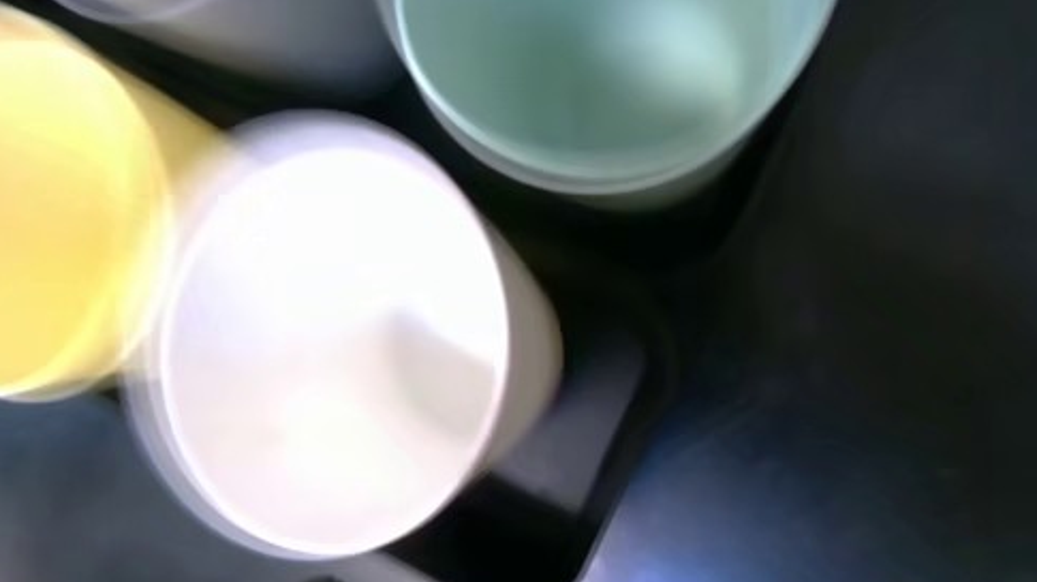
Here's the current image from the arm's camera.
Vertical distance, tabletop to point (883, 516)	0.000 metres
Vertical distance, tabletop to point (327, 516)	0.086 metres
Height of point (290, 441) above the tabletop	0.082 metres
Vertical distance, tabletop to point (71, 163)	0.076 metres
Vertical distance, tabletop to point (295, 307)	0.078 metres
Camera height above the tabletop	0.210 metres
